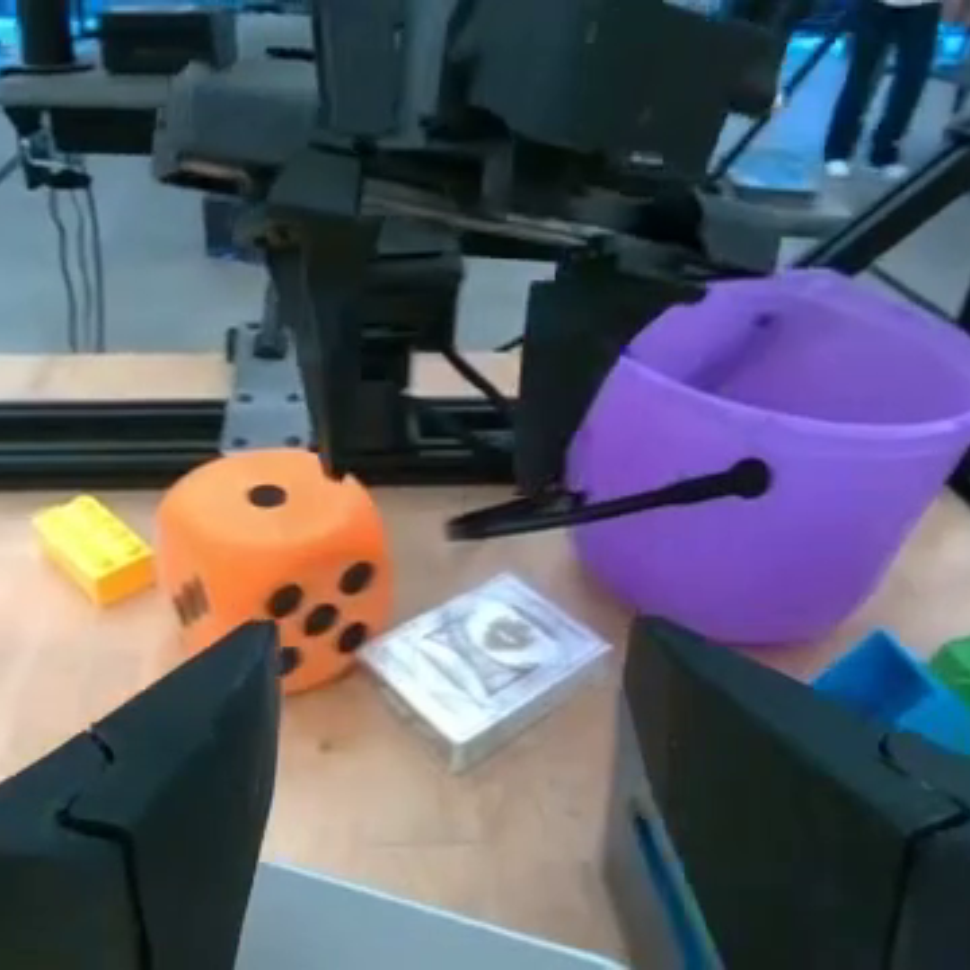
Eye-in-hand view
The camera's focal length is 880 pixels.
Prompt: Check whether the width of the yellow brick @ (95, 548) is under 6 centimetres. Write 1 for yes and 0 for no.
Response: 1

